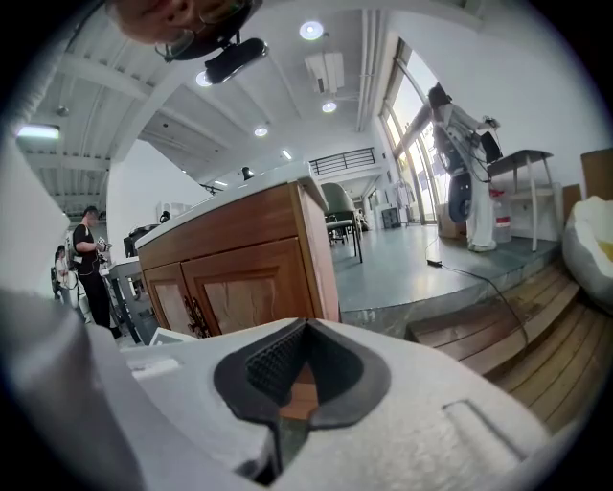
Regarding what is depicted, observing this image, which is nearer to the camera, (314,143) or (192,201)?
(192,201)

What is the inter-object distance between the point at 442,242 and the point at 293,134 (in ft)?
20.474

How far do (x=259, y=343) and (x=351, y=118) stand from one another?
7440mm

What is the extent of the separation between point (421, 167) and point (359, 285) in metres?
4.363

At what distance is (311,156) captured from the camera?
18.489 ft

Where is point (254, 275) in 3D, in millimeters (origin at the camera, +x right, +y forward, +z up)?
(-85, 220, -46)

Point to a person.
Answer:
(89, 265)

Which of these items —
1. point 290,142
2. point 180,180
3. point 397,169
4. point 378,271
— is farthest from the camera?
point 290,142

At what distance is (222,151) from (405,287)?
24.017ft

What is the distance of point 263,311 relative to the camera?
0.760 ft

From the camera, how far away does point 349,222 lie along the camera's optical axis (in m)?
1.512

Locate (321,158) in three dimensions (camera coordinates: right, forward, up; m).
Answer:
(0.579, 5.641, 3.797)

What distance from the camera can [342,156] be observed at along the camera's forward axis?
5.551m

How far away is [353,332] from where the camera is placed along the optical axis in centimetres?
8.4

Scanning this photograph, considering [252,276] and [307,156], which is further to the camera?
[307,156]

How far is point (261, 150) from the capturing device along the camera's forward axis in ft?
17.329

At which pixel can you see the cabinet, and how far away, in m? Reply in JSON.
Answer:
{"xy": [239, 258], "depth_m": 0.219}

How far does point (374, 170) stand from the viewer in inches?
210.06

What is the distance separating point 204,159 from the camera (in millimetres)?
4907
